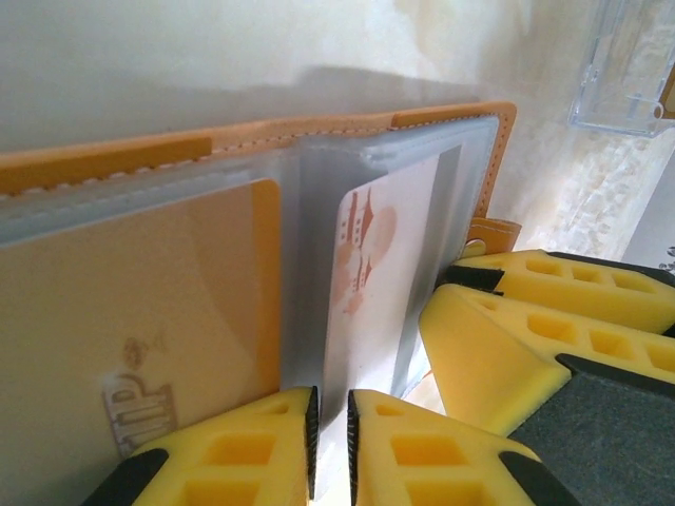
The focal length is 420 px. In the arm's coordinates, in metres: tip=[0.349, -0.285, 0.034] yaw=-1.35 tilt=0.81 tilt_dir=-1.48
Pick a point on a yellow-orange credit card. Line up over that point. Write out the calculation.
Yellow-orange credit card: pixel (138, 295)
Where the gripper would land: (323, 399)
Error right in the picture ≈ -0.029 m
Error up in the picture ≈ 0.040 m
Picture right, in the arm's axes = (cos(yaw), sin(yaw)) = (cos(-1.35), sin(-1.35)) = (0.219, -0.976)
Picture up, in the arm's axes = (-sin(yaw), cos(yaw)) = (0.976, 0.219)
Move = error right × picture right + error up × picture up = -0.029 × (0.219, -0.976) + 0.040 × (0.976, 0.219) = (0.033, 0.037) m
Goal = tip + move = (0.349, -0.285) + (0.033, 0.037) = (0.382, -0.248) m
Length of the move = √(0.033² + 0.037²) = 0.050 m
Lined up to begin with (within 0.02 m)? 0.050 ≥ 0.02, so no
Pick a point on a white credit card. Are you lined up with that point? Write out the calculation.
White credit card: pixel (391, 242)
Where the gripper would land: (323, 399)
Error right in the picture ≈ 0.024 m
Error up in the picture ≈ 0.030 m
Picture right, in the arm's axes = (cos(yaw), sin(yaw)) = (cos(-1.35), sin(-1.35)) = (0.219, -0.976)
Picture up, in the arm's axes = (-sin(yaw), cos(yaw)) = (0.976, 0.219)
Move = error right × picture right + error up × picture up = 0.024 × (0.219, -0.976) + 0.030 × (0.976, 0.219) = (0.035, -0.017) m
Goal = tip + move = (0.349, -0.285) + (0.035, -0.017) = (0.384, -0.302) m
Length of the move = √(0.035² + (-0.017)²) = 0.039 m
Lined up (within 0.02 m)? 0.039 ≥ 0.02, so no
